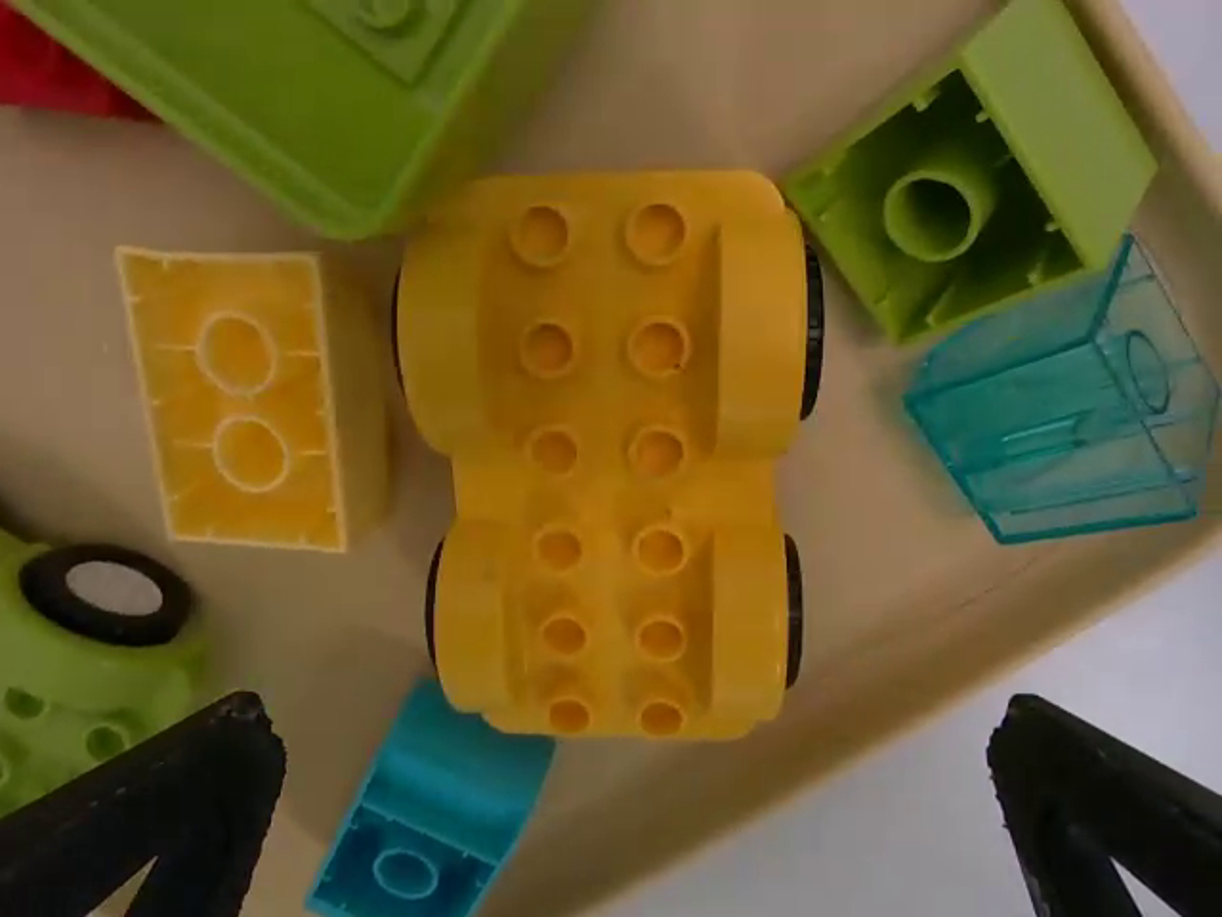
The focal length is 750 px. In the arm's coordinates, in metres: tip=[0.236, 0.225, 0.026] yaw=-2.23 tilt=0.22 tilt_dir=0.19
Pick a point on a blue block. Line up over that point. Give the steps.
Blue block: at (428, 805)
Where the gripper would land: (661, 614)
Error right in the image: about -0.045 m
Error up in the image: about -0.045 m
Image right, in the arm's axes = (cos(yaw), sin(yaw)) = (cos(-2.23), sin(-2.23)) = (-0.612, -0.790)
Image up, in the arm's axes = (-sin(yaw), cos(yaw)) = (0.790, -0.612)
Move = error right * image right + error up * image up = -0.045 * (-0.612, -0.790) + (-0.045) * (0.790, -0.612) = (-0.008, 0.063) m
New position = tip + move = (0.236, 0.225) + (-0.008, 0.063) = (0.228, 0.288) m
Length of the move = sqrt((-0.008)^2 + 0.063^2) = 0.064 m
Lined up before the move (within 0.02 m)? 0.064 >= 0.02, so no
